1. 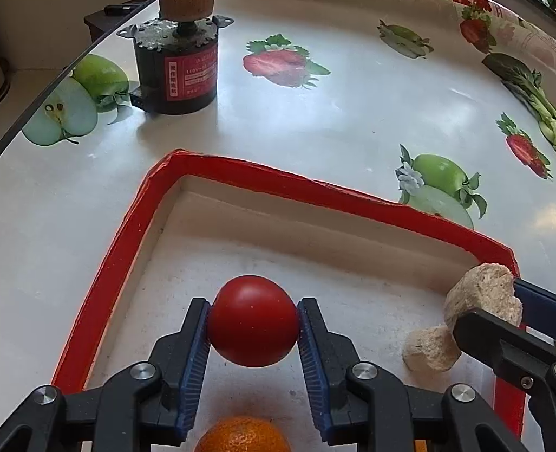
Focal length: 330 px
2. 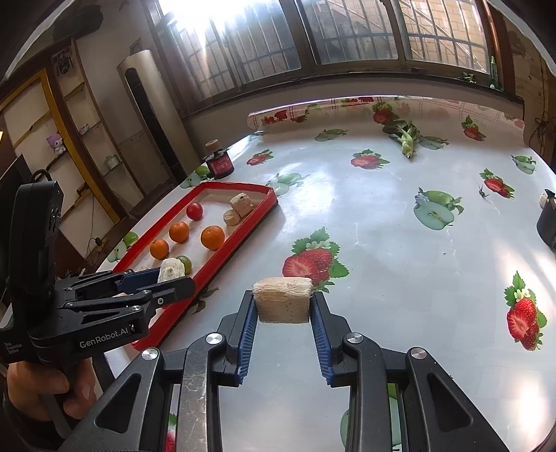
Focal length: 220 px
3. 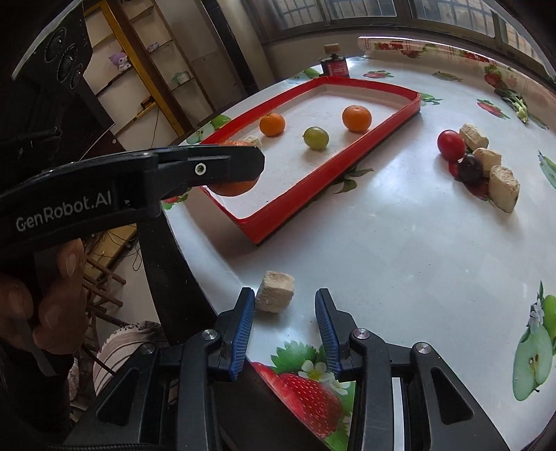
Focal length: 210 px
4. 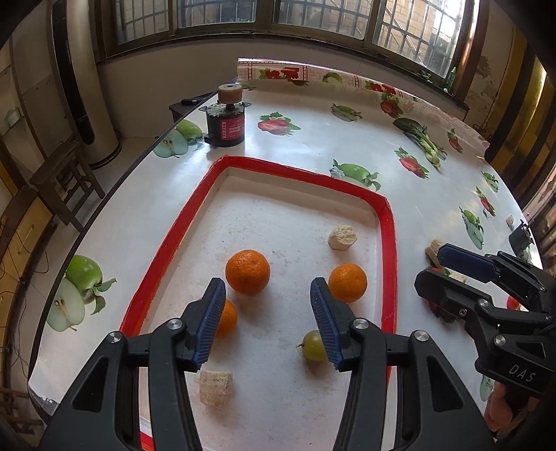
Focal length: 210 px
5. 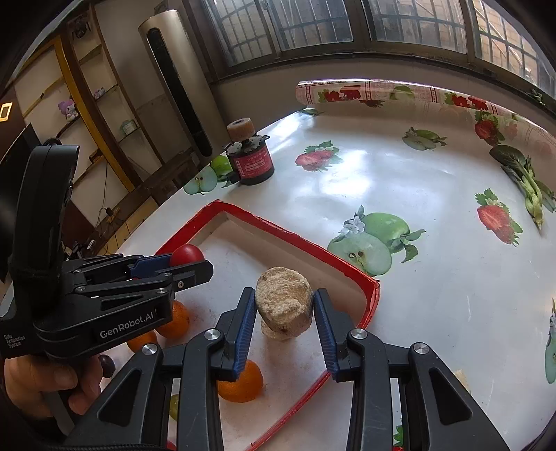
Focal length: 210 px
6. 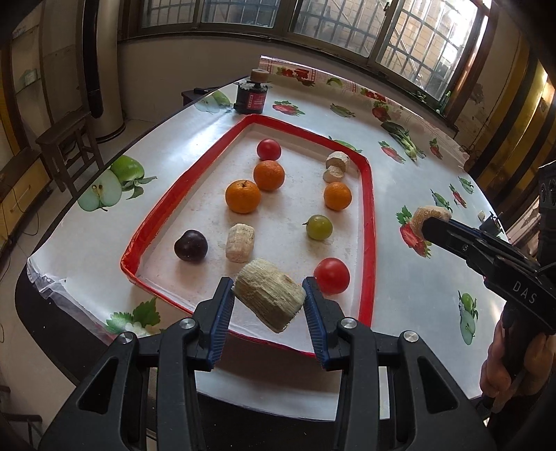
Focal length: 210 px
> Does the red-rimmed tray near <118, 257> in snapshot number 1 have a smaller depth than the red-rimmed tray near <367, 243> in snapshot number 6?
Yes
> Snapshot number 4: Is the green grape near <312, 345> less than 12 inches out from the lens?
Yes
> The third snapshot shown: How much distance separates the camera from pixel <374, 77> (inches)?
13.1
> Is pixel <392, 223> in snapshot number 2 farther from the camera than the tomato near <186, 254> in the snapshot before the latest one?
Yes
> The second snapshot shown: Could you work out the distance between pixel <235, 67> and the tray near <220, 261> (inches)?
71.9
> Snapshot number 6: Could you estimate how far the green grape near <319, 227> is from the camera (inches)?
8.2
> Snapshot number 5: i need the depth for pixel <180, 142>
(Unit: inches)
67.0
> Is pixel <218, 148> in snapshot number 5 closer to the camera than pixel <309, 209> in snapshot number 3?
No
